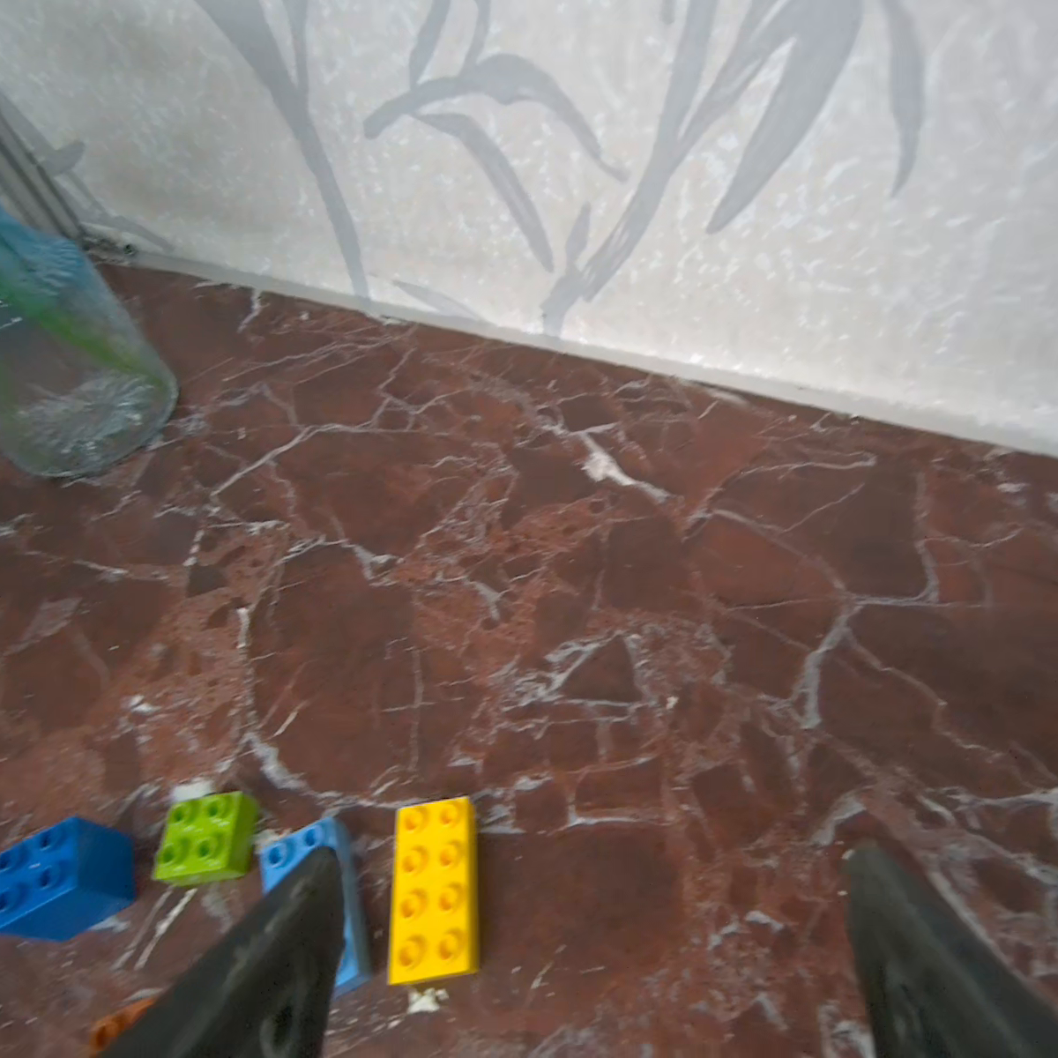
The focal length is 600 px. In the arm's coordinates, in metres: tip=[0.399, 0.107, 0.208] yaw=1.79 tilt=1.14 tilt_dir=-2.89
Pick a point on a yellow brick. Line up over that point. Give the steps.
Yellow brick: pixel (431, 938)
Going straight down, the gripper lands at: (626, 978)
Offset right in the picture ≈ -0.080 m
Offset up in the picture ≈ 0.012 m
Picture right, in the arm's axes = (cos(yaw), sin(yaw)) = (cos(1.79), sin(1.79)) = (-0.217, 0.976)
Picture up, in the arm's axes = (-sin(yaw), cos(yaw)) = (-0.976, -0.217)
Move = offset right × picture right + offset up × picture up = -0.080 × (-0.217, 0.976) + 0.012 × (-0.976, -0.217) = (0.006, -0.081) m
New position = tip + move = (0.399, 0.107) + (0.006, -0.081) = (0.405, 0.026) m
Distance to move = √(0.006² + (-0.081)²) = 0.081 m
Lined up to begin with (within 0.02 m)? 0.081 ≥ 0.02, so no
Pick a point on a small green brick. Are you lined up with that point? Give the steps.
Small green brick: pixel (208, 828)
Going straight down, the gripper lands at: (626, 978)
Offset right in the picture ≈ -0.194 m
Offset up in the picture ≈ 0.052 m
Picture right, in the arm's axes = (cos(yaw), sin(yaw)) = (cos(1.79), sin(1.79)) = (-0.217, 0.976)
Picture up, in the arm's axes = (-sin(yaw), cos(yaw)) = (-0.976, -0.217)
Move = offset right × picture right + offset up × picture up = -0.194 × (-0.217, 0.976) + 0.052 × (-0.976, -0.217) = (-0.009, -0.201) m
New position = tip + move = (0.399, 0.107) + (-0.009, -0.201) = (0.390, -0.094) m
Distance to move = √((-0.009)² + (-0.201)²) = 0.201 m
Lined up (within 0.02 m)? 0.201 ≥ 0.02, so no
